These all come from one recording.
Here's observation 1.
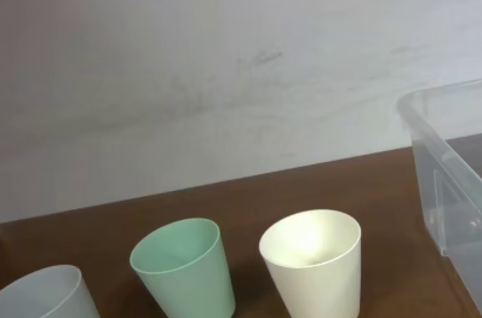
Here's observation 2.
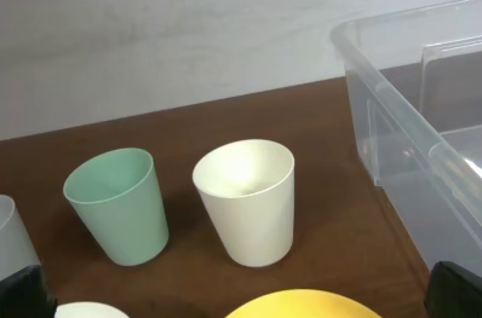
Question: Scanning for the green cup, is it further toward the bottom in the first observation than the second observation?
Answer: Yes.

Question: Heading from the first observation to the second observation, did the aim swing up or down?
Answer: Down.

